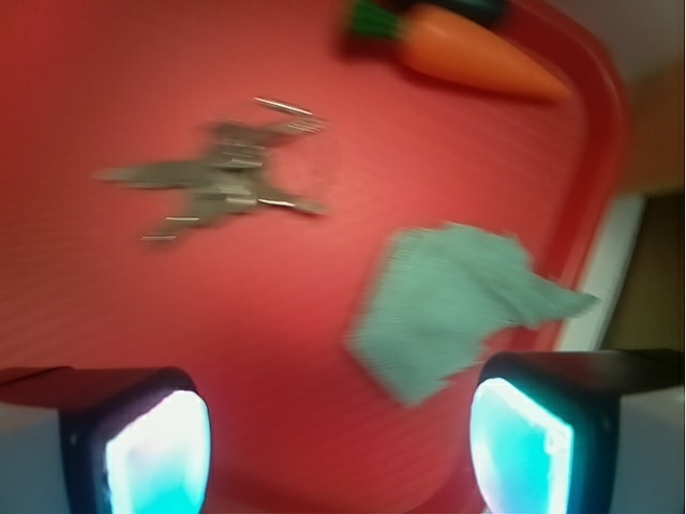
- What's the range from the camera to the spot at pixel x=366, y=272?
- around 19.4 centimetres
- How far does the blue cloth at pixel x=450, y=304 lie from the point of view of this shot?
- around 19.3 centimetres
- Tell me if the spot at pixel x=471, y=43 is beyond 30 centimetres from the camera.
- no
